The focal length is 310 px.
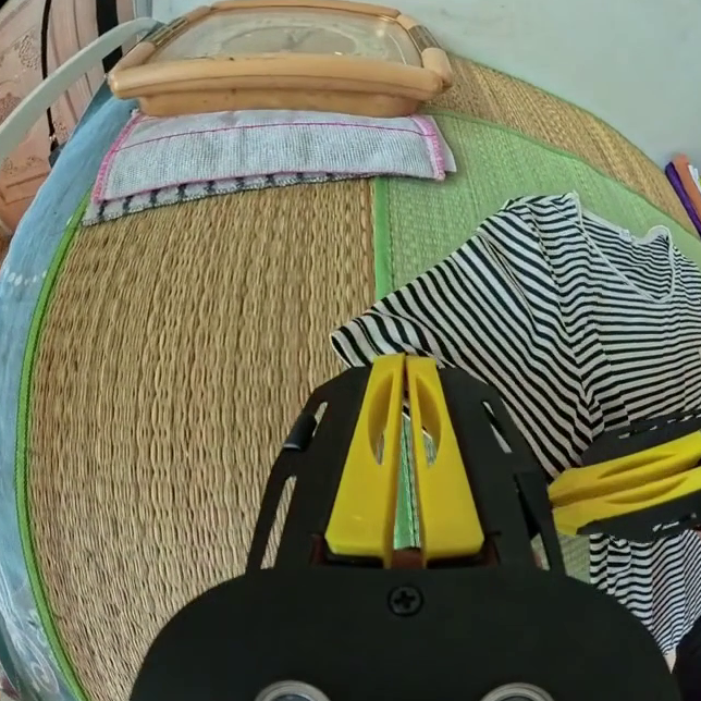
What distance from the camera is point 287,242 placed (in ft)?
0.908

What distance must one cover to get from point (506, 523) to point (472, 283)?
0.255m

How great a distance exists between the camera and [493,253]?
0.286 m

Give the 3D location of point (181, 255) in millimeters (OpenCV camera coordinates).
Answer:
(-159, -88, 259)

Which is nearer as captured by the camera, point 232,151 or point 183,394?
point 183,394

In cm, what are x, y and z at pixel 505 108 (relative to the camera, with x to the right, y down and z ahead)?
(28.2, -49.6, 44.9)

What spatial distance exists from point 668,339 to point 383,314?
0.499m

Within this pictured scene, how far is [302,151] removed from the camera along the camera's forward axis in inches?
11.22

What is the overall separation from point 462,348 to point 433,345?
28 millimetres

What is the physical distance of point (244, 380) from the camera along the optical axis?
0.763 feet

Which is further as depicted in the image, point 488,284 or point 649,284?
point 649,284

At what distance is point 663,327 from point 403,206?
47.2 centimetres

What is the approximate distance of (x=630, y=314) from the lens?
320 millimetres

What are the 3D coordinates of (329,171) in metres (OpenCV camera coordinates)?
(-0.028, -0.185, 0.290)

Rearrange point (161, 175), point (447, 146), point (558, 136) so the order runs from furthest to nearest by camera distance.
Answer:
point (558, 136)
point (447, 146)
point (161, 175)

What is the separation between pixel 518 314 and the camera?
0.272m

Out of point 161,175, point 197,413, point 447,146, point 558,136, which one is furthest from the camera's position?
point 558,136

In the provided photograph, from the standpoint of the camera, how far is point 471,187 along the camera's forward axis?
1.118 feet

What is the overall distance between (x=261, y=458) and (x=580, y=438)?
29.5 cm

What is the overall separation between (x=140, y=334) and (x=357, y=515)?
250 mm

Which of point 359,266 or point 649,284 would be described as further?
point 649,284

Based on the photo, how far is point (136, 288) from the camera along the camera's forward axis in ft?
0.797

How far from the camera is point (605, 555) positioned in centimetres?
19.6
